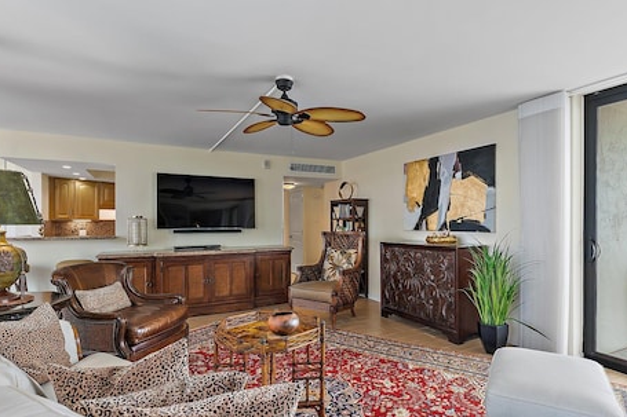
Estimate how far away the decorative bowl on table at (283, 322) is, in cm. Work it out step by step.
Endpoints: (268, 323), (299, 323)
Actual size ~ 19.6 cm
Apparent size = 299 - 268 = 31 px
Focal length ~ 380 px
Distance = focal length * actual size / apparent size = 380 * 19.6 / 31 = 240.3 cm
